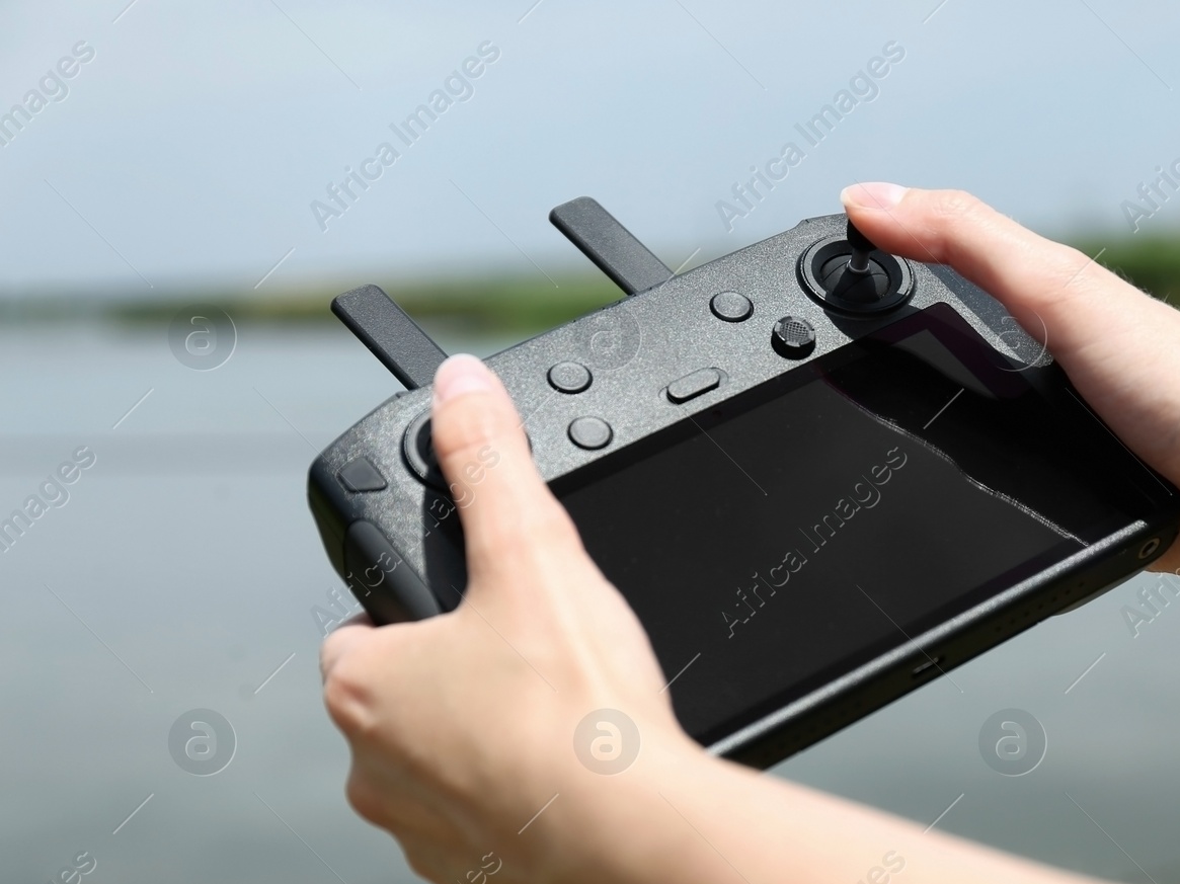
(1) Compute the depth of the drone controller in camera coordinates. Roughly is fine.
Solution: It's about 368 millimeters away.
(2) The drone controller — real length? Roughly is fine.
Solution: Somewhere around 169 millimeters.
